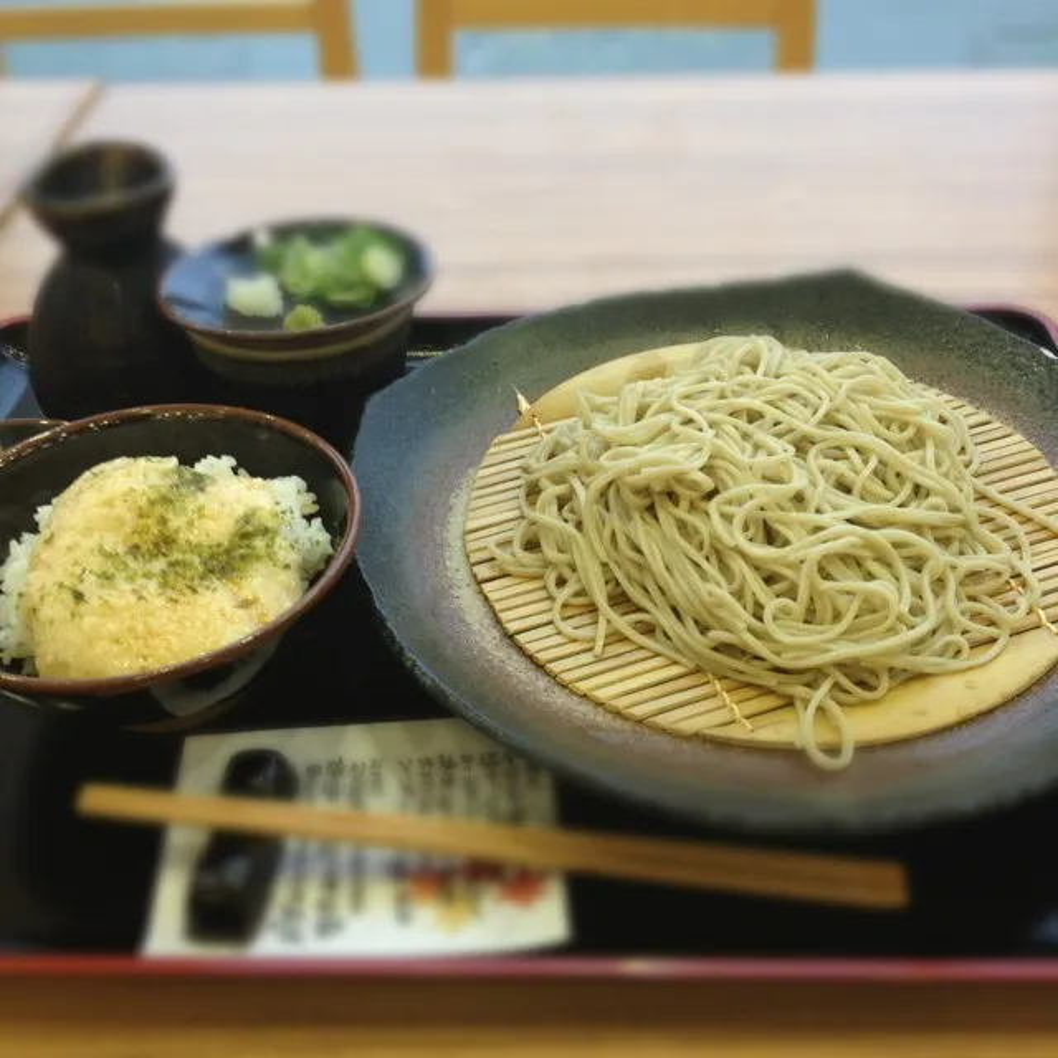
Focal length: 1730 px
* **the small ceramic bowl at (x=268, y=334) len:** 0.085 meters.
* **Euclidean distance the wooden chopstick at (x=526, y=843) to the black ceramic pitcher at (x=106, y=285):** 0.255 meters.
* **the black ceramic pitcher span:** 0.091 meters.
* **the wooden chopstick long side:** 0.220 meters.
